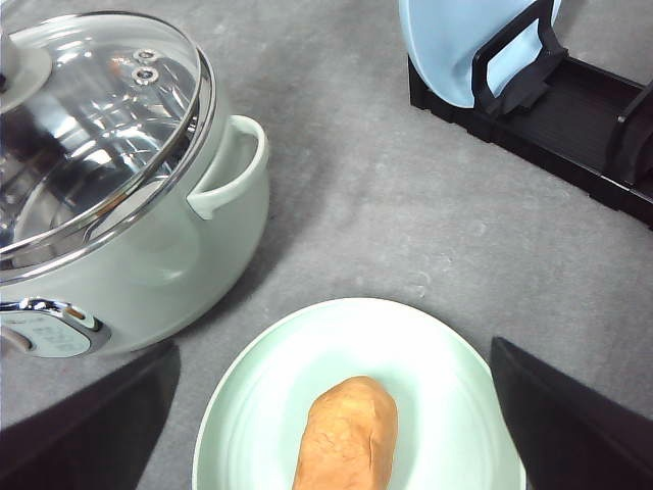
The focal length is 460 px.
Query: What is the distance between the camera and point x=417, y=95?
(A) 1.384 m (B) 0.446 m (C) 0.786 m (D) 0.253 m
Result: B
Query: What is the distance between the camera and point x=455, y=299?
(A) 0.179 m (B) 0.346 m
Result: B
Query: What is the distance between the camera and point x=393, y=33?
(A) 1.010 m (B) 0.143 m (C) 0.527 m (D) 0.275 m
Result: C
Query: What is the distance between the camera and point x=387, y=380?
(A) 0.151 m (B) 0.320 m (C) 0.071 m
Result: B
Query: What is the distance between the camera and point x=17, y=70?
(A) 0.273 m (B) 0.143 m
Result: A
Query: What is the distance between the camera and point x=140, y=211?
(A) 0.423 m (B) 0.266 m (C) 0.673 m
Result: B
